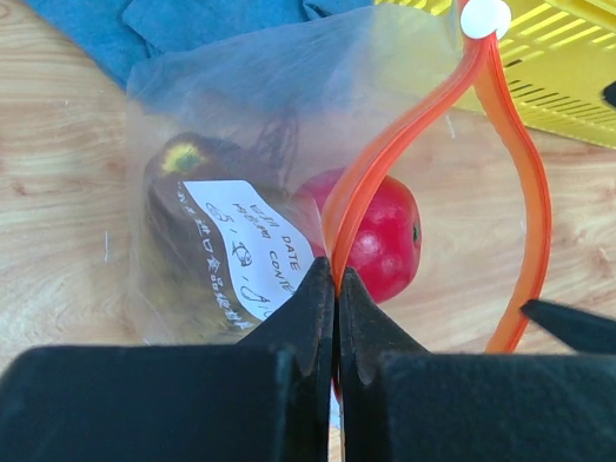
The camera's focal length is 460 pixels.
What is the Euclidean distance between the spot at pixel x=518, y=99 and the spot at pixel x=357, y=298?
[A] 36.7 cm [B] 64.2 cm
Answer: A
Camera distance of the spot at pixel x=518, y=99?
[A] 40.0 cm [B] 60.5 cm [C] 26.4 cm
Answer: A
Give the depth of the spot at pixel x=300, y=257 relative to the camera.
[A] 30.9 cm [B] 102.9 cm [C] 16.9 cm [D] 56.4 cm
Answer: C
